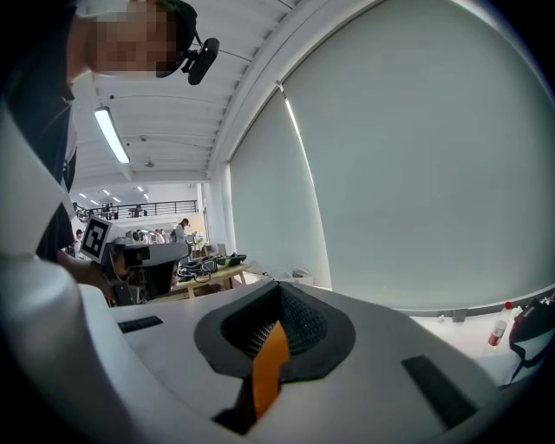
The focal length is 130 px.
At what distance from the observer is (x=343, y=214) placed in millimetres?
763

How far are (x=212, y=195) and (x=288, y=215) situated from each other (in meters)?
2.473

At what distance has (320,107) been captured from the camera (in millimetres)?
764

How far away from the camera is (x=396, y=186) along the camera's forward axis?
50.6 centimetres

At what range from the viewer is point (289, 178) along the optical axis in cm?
114.1

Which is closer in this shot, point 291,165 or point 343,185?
point 343,185

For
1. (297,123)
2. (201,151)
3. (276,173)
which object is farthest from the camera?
(201,151)

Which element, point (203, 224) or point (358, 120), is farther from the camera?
point (203, 224)

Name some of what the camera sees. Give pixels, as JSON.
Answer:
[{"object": "ceiling strip", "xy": [112, 133]}]

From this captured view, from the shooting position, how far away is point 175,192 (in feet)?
19.965

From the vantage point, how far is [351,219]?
0.725 m

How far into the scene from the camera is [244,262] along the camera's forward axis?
210.3 cm

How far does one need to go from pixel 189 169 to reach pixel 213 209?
1.232 m

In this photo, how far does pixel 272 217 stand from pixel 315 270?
683mm

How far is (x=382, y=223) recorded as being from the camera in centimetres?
58.2

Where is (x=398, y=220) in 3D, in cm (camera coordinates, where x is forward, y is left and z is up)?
(51.5, -59.3, -1.5)

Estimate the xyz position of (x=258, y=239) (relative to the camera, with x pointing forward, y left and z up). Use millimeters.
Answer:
(1679, 256, -287)

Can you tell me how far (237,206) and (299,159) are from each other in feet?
4.747
